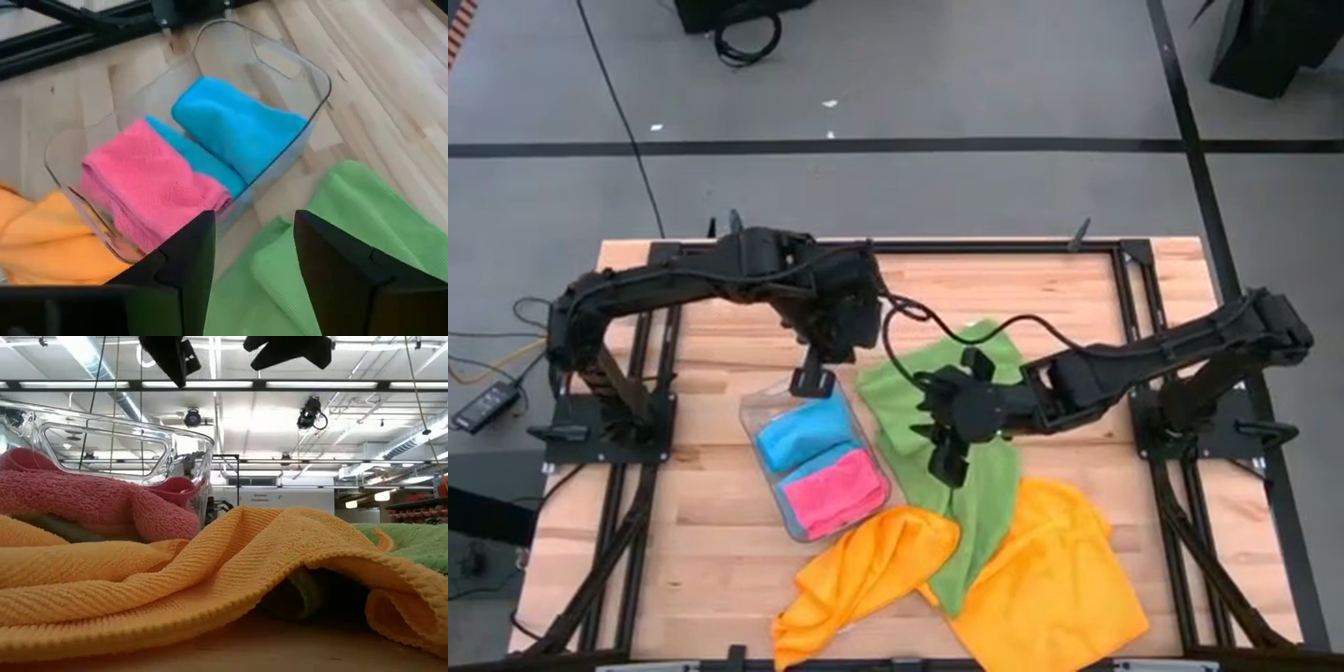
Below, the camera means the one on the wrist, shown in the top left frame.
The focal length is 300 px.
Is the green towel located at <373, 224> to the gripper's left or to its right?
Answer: right
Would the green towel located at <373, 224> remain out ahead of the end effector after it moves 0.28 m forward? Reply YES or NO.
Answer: NO
